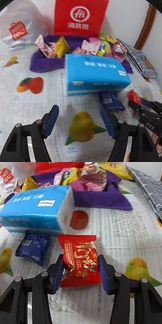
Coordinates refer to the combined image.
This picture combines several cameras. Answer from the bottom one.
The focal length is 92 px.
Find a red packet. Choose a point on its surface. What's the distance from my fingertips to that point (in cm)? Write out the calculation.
Where the fingertips would meet: at (82, 258), depth ≈ 12.9 cm
Red packet: at (81, 260), depth ≈ 10.0 cm
Forward = object depth - fingertip depth = 10.0 - 12.9 = -2.9 cm
Right of the fingertips ≈ -0.1 cm
Down from the fingertips ≈ -0.6 cm
Straight-line distance = sqrt(forward^2 + right^2 + down^2) = sqrt((-2.9)^2 + (-0.1)^2 + (-0.6)^2) = 3.0 cm
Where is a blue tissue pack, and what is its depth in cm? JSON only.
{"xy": [38, 209], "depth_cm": 11.8}
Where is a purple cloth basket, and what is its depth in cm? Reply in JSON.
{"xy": [102, 199], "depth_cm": 17.8}
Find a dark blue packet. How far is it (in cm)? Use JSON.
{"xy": [33, 248], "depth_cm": 12.6}
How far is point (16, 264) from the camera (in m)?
0.13
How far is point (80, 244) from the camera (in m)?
0.11
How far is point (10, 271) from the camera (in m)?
0.12
